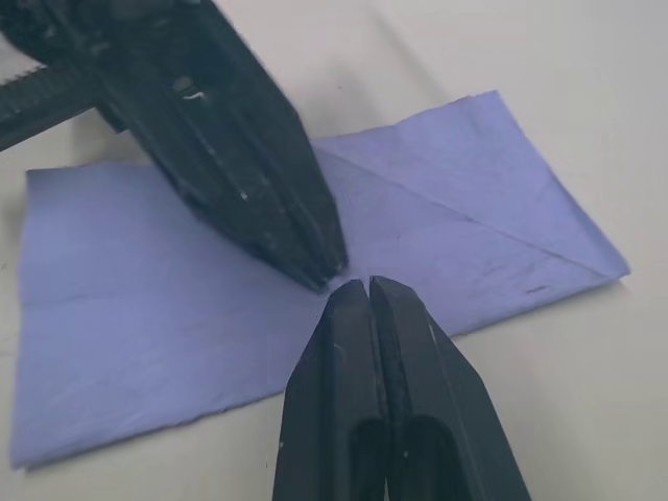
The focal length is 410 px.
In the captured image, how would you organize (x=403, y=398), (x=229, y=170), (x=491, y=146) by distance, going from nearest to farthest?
(x=403, y=398) < (x=229, y=170) < (x=491, y=146)

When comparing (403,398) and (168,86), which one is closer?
(403,398)

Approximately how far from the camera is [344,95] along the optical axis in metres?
0.142

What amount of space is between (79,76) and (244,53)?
0.139ft

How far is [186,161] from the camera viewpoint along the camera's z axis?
0.293 ft

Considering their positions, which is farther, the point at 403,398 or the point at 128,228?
the point at 128,228

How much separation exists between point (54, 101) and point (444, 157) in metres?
0.106

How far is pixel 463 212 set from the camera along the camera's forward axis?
11.3 cm

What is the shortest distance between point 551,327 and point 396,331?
0.049 meters

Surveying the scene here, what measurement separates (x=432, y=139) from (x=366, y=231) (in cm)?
4.0

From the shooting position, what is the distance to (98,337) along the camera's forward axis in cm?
9.1

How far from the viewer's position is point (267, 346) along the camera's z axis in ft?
0.301

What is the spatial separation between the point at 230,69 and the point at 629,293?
11.3cm

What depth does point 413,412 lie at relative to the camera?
5.8 cm

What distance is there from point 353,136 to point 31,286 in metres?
0.095

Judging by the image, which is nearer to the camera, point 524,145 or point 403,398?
point 403,398

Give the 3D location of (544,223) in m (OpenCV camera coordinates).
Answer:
(0.057, -0.006, 0.110)

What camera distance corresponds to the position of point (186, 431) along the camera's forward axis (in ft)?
0.271

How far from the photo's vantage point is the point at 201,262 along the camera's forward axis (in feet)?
0.331

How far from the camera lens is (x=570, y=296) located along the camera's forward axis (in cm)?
10.0

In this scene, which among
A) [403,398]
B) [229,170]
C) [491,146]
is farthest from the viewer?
[491,146]

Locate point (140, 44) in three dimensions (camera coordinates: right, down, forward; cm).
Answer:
(-4.6, -4.9, 9.7)

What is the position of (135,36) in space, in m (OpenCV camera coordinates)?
(-0.047, -0.050, 0.096)
